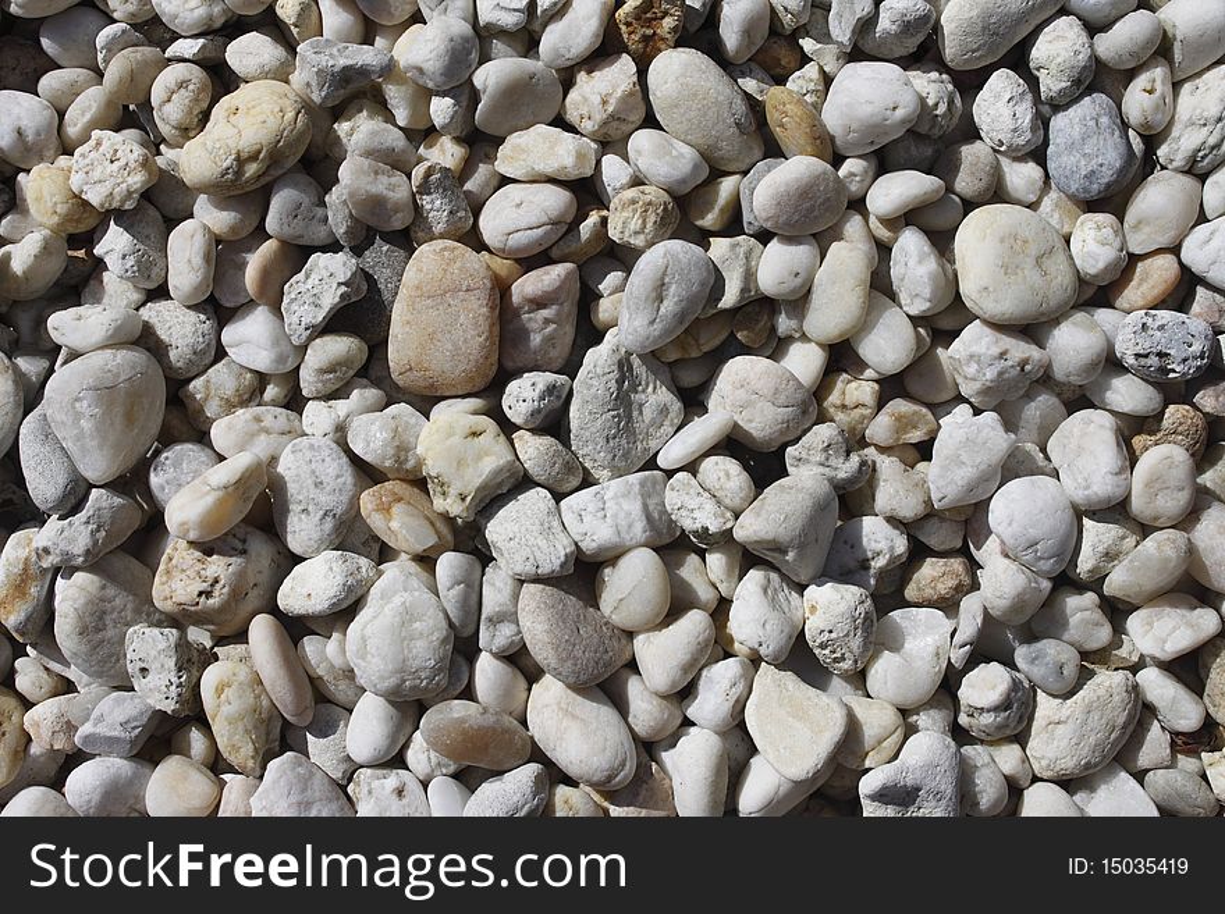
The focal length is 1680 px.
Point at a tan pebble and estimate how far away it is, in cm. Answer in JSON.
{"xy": [444, 323], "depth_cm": 44.1}
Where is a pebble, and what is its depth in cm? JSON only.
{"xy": [112, 398], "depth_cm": 43.8}
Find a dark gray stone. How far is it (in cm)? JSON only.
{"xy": [1089, 148], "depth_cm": 44.6}
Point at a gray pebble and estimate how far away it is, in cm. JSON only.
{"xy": [621, 409], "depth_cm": 44.3}
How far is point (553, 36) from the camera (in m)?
0.450
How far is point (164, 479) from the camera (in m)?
0.449
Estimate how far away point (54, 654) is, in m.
0.455
